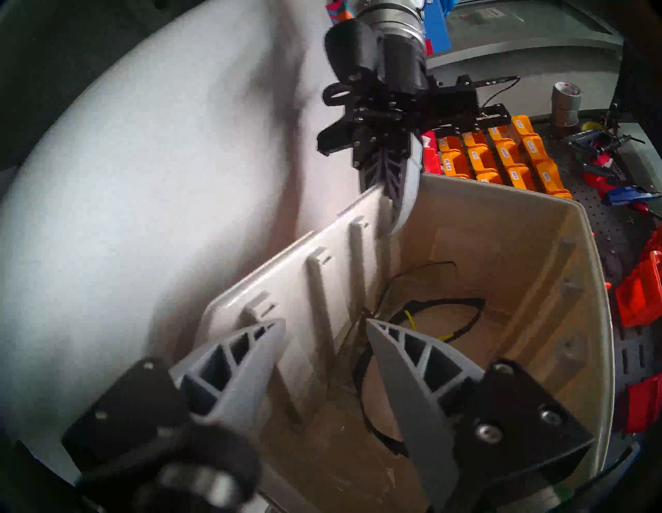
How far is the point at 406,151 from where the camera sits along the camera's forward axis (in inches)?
7.53

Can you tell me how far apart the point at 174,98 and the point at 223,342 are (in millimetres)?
155

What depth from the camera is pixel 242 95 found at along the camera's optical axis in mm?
204

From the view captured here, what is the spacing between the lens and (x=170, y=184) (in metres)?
0.14

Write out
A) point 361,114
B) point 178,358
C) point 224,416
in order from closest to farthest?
point 224,416, point 178,358, point 361,114

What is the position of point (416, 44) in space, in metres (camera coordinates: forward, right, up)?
(0.190, 0.078, 0.183)

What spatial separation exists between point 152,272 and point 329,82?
0.43m

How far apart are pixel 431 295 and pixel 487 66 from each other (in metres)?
1.44

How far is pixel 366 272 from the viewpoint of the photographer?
19.5 centimetres

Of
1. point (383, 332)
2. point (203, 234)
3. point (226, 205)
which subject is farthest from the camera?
point (226, 205)

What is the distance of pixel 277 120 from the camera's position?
0.824 feet

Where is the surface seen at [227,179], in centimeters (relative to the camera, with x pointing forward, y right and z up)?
(18.0, -7.3, 5.5)

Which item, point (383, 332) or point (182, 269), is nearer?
point (383, 332)

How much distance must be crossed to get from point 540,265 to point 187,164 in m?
0.29

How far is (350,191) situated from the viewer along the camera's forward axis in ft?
1.43

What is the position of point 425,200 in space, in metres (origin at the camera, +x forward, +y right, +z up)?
(0.235, 0.094, 0.052)

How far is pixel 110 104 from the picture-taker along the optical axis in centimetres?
10.5

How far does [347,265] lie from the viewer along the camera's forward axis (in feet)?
0.59

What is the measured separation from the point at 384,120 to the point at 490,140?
25.68 inches

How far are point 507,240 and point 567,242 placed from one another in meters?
0.05

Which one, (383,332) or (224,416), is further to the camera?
(383,332)

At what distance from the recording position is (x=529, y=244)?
0.664ft

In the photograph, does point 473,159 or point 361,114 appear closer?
point 361,114
